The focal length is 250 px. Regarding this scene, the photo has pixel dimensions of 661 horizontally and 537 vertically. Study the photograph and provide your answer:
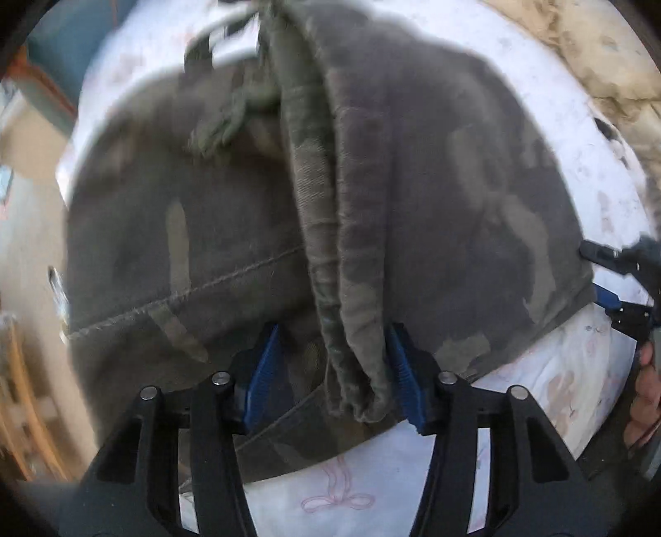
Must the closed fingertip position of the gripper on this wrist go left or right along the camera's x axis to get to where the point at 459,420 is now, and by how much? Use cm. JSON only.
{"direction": "right", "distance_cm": 3.6}

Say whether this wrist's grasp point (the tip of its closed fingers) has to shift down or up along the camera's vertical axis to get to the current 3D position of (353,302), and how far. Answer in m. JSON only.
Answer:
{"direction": "up", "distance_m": 0.021}

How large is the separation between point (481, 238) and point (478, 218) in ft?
0.037

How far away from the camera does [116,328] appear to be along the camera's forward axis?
0.084 m

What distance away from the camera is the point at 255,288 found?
0.109 meters

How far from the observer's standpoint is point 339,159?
84 millimetres

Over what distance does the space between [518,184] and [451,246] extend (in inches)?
3.11

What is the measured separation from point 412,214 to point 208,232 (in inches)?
3.56

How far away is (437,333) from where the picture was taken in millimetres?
125

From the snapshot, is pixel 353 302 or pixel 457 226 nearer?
pixel 353 302

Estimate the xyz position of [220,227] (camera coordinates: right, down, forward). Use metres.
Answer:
(-0.048, -0.017, 0.103)

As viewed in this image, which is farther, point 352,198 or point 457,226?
point 457,226

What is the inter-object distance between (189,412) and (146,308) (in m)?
0.054

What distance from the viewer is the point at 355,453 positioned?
0.130 metres

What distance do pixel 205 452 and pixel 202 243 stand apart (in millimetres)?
83

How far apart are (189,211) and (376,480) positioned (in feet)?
0.649

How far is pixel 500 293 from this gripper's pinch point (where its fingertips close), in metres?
0.106

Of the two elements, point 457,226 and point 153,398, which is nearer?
point 153,398

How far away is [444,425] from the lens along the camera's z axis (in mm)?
59

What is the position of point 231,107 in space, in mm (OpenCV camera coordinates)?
(-48, -76, 97)

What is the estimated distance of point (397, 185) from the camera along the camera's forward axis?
0.103 metres

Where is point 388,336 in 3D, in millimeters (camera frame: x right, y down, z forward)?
(24, 30, 103)

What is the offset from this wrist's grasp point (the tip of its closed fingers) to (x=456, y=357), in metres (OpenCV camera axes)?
(0.075, 0.020, 0.002)

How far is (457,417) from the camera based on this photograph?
0.185 feet

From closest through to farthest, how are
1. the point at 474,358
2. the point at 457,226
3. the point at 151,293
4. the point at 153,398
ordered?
the point at 153,398 → the point at 151,293 → the point at 457,226 → the point at 474,358

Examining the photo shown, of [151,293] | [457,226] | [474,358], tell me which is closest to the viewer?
[151,293]

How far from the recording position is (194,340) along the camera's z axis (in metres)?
0.103
